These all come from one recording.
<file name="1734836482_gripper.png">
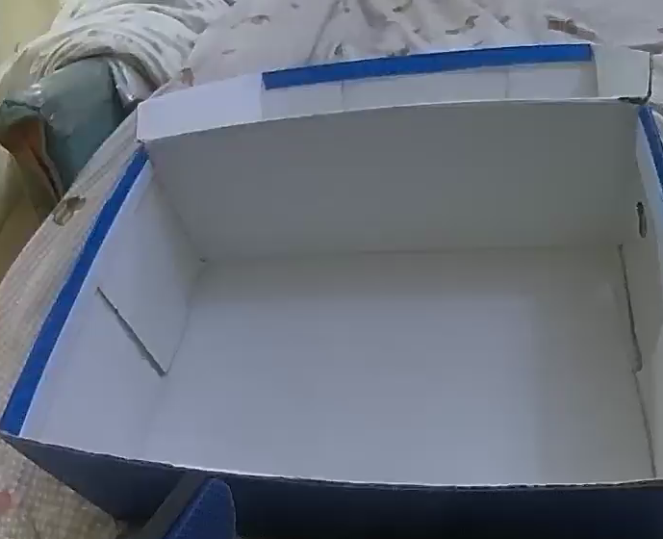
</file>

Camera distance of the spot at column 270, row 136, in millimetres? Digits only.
377
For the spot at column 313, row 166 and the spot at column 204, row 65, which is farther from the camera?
spot at column 204, row 65
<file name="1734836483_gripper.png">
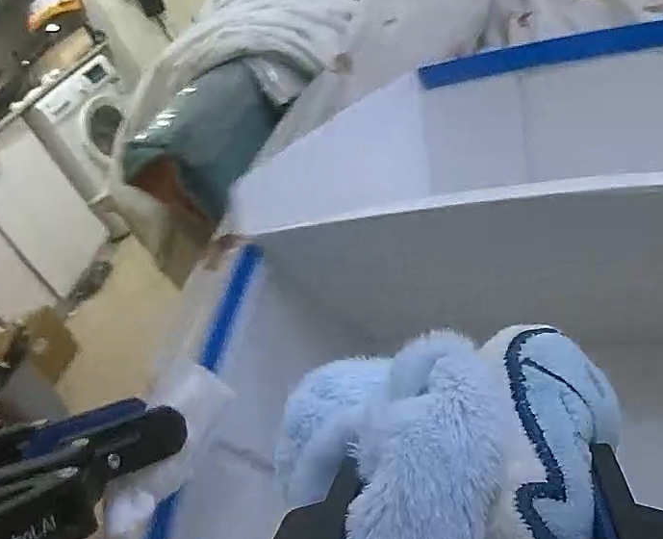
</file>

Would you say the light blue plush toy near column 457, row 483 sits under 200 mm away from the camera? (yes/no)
yes
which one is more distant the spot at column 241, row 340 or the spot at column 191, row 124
spot at column 191, row 124
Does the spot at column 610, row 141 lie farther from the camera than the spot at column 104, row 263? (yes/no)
no
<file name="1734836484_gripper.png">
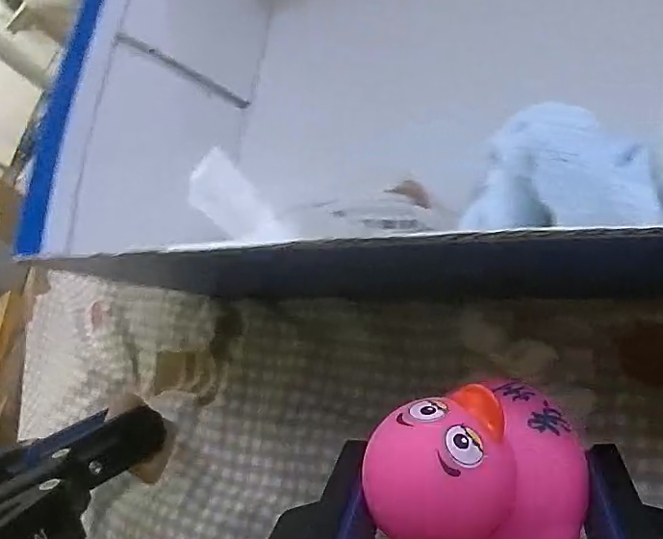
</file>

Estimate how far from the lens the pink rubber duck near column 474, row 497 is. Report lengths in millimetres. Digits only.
87
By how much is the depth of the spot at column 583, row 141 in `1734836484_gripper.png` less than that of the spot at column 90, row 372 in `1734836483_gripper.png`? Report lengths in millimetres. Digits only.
1871
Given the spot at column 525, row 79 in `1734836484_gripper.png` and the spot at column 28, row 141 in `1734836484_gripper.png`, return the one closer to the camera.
spot at column 525, row 79 in `1734836484_gripper.png`
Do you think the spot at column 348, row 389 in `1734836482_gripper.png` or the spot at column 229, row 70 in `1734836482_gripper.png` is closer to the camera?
spot at column 348, row 389 in `1734836482_gripper.png`
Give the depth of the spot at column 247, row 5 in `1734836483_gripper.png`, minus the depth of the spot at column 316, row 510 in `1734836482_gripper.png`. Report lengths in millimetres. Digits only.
594
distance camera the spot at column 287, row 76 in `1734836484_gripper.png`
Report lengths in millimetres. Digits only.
317
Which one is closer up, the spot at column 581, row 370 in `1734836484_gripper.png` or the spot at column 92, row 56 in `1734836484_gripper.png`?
spot at column 581, row 370 in `1734836484_gripper.png`
